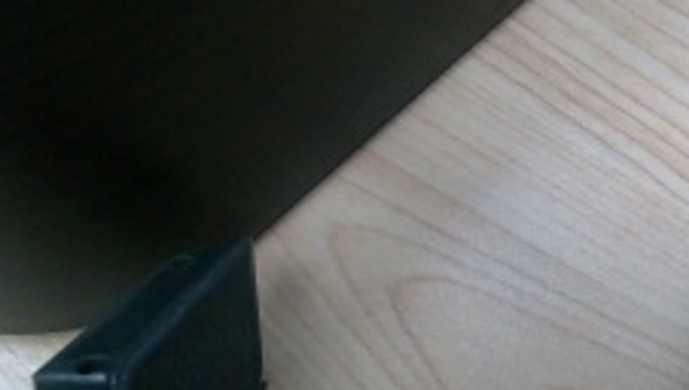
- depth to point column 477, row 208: 114 millimetres
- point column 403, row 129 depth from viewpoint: 125 millimetres
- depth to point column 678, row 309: 98 millimetres
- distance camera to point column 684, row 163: 113 millimetres
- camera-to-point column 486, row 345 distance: 100 millimetres
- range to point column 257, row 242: 116 millimetres
